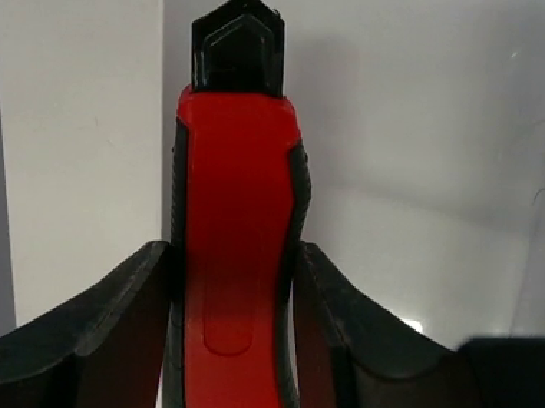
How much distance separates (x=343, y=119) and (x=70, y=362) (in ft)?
0.377

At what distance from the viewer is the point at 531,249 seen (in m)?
0.160

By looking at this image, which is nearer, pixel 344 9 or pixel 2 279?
pixel 344 9

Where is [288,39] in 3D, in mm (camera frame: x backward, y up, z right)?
(-165, 49, 5)

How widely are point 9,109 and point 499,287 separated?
0.598ft

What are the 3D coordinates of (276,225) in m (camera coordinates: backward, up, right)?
(-0.127, -0.005, 0.001)

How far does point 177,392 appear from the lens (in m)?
0.141

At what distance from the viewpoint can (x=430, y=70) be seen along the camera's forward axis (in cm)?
15.4

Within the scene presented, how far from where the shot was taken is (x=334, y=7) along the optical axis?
15.7 centimetres

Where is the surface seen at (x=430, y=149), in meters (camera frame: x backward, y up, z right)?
(-0.161, 0.016, 0.045)

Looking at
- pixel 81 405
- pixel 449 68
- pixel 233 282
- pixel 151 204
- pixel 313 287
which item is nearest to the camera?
pixel 81 405

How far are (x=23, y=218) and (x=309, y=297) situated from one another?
15.6cm

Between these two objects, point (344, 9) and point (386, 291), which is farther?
point (386, 291)

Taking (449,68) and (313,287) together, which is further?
(449,68)

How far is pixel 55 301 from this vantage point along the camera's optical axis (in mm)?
229

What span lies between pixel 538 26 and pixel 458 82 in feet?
0.076

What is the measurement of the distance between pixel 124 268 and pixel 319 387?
0.175ft

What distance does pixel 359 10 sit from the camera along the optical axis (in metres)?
0.156

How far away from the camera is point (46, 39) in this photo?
0.638 ft

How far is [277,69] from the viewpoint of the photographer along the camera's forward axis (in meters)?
0.121

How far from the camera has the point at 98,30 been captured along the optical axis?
0.187 meters

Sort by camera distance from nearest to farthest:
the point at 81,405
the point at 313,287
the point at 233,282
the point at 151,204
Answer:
the point at 81,405
the point at 313,287
the point at 233,282
the point at 151,204

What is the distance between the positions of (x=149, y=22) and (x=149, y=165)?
0.159ft
